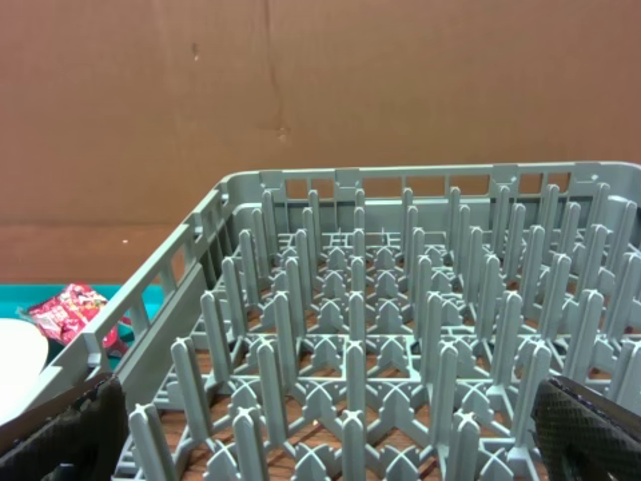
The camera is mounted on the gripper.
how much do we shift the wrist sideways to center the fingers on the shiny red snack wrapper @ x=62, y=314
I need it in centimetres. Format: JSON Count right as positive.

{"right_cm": -25.6}

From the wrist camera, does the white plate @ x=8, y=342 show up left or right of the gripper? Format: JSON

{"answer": "left"}

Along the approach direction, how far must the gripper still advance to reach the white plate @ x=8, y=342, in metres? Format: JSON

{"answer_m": 0.230}

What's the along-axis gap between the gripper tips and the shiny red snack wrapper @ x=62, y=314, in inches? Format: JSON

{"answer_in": 10.5}

